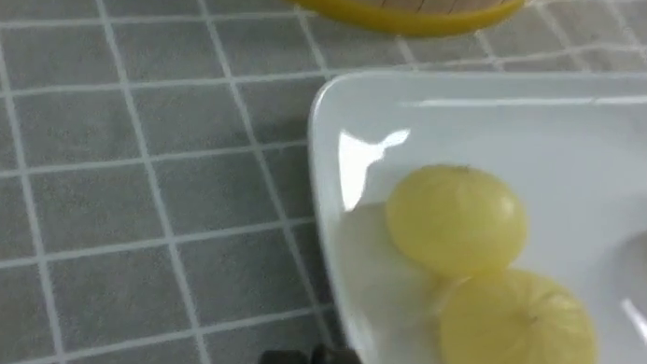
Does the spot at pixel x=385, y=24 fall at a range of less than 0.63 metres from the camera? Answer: Yes
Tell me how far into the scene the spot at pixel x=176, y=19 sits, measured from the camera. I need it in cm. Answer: 39 centimetres
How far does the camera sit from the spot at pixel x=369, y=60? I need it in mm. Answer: 412 millimetres
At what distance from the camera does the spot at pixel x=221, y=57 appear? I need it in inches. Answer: 15 inches
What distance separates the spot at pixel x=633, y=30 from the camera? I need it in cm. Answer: 49 centimetres
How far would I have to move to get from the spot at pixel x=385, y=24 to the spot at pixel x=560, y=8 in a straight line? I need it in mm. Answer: 118 millimetres
